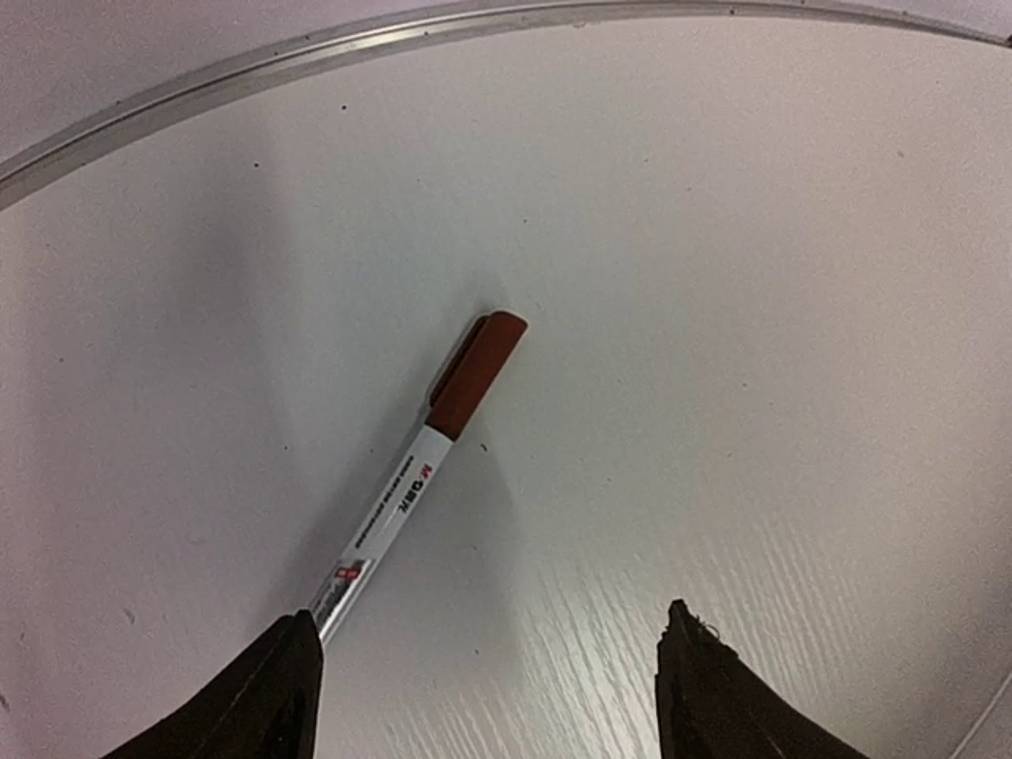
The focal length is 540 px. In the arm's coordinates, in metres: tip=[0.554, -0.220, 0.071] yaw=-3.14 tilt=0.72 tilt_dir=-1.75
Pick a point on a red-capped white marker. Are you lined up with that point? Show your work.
Red-capped white marker: pixel (415, 483)
Going straight down, the gripper lands at: (463, 594)
Offset right in the picture ≈ -0.015 m
Offset up in the picture ≈ 0.035 m
Picture right, in the arm's axes = (cos(yaw), sin(yaw)) = (cos(-3.14), sin(-3.14)) = (-1.000, -0.002)
Picture up, in the arm's axes = (-sin(yaw), cos(yaw)) = (0.002, -1.000)
Move = offset right · picture right + offset up · picture up = -0.015 · (-1.000, -0.002) + 0.035 · (0.002, -1.000) = (0.015, -0.035) m
Goal = tip + move = (0.554, -0.220) + (0.015, -0.035) = (0.569, -0.255) m
Length of the move = √(0.015² + (-0.035)²) = 0.038 m
Lined up (within 0.02 m)? 0.038 ≥ 0.02, so no
